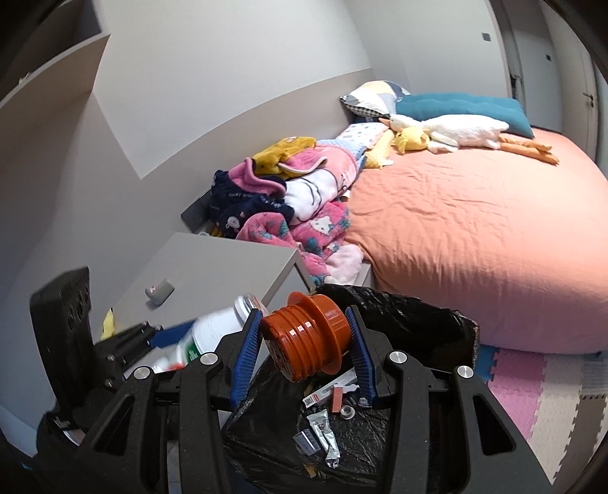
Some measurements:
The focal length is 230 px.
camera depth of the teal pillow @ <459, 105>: 42.1 in
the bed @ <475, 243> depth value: 23.7 in
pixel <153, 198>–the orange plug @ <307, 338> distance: 28.5 in
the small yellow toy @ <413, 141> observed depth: 42.3 in
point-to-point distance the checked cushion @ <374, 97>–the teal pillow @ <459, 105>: 24.9 in
